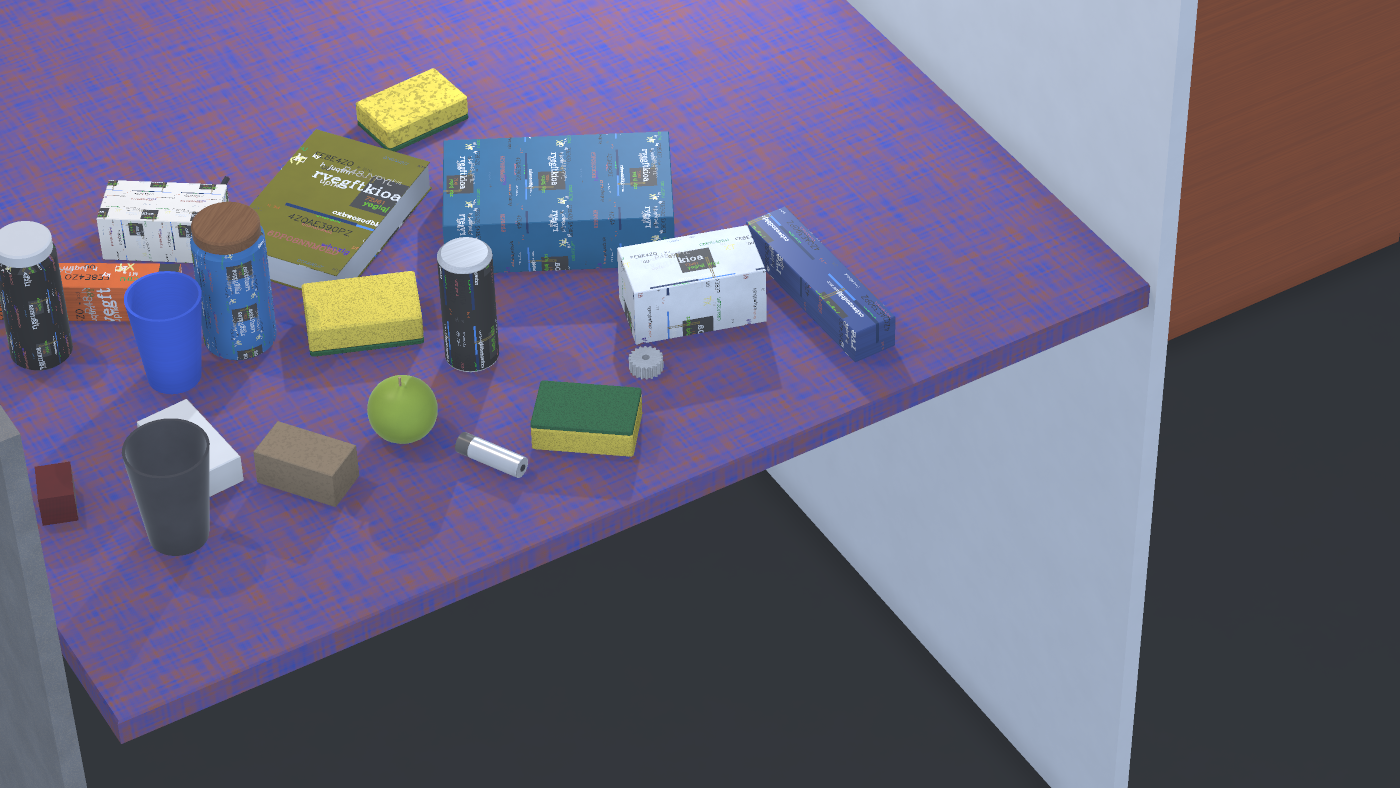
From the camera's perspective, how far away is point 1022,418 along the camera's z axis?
4.096 meters

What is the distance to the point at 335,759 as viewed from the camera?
4.429 meters

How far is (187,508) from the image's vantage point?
3437 mm

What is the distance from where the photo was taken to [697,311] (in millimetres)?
3679

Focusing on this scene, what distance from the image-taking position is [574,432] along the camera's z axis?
3557mm

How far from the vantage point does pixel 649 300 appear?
3654 millimetres

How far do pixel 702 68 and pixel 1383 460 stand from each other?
1.232m

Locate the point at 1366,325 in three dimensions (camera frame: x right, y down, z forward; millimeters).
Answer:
(881, -91, 4970)

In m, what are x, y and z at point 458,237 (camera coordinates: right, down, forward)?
(-0.240, -0.156, 3.738)

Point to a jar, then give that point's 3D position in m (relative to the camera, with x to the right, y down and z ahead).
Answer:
[33,297], at (-0.639, -0.093, 3.605)

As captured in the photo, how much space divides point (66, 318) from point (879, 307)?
79.2cm

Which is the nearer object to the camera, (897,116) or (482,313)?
(482,313)

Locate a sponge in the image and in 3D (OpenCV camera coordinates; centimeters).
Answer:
(362,313), at (-33.0, -7.9, 367.6)

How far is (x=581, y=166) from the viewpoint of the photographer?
3.794 meters

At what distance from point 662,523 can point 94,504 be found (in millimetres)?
1293

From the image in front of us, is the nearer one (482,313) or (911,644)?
(482,313)

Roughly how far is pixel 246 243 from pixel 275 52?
51.4 centimetres

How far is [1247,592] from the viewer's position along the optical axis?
460.8 centimetres
